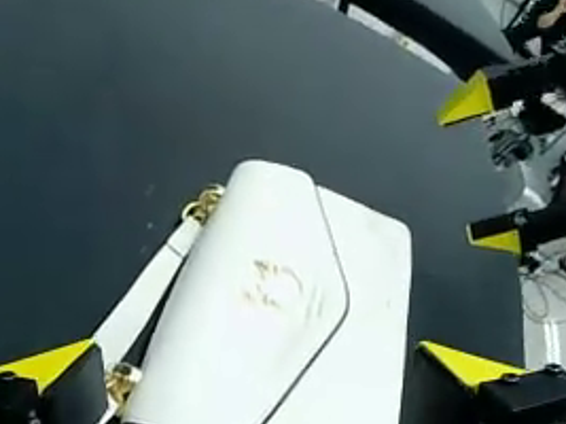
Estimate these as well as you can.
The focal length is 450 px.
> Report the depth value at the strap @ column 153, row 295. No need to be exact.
about 27 centimetres
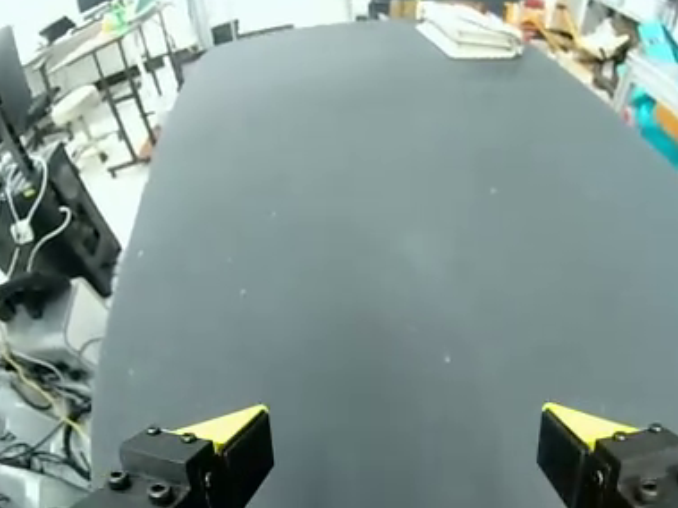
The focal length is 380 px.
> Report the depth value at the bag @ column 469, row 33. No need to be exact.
about 56 centimetres
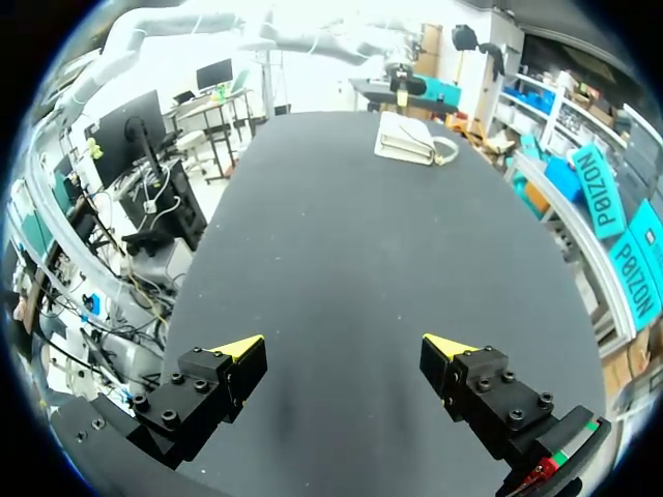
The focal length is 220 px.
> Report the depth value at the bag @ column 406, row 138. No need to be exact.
about 43 centimetres
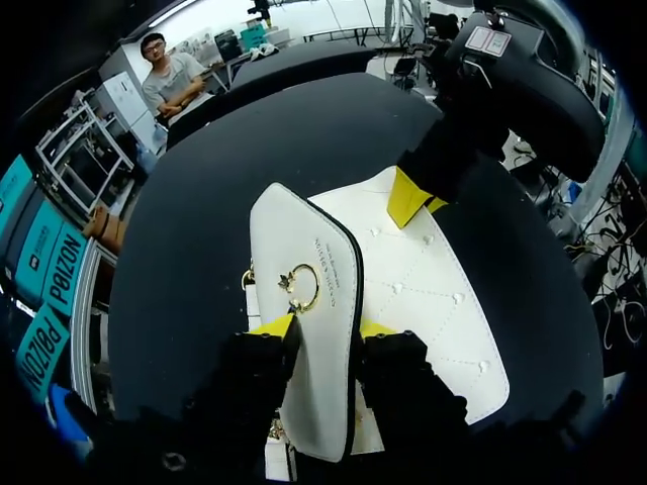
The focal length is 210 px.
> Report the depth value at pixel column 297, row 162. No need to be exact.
about 29 centimetres
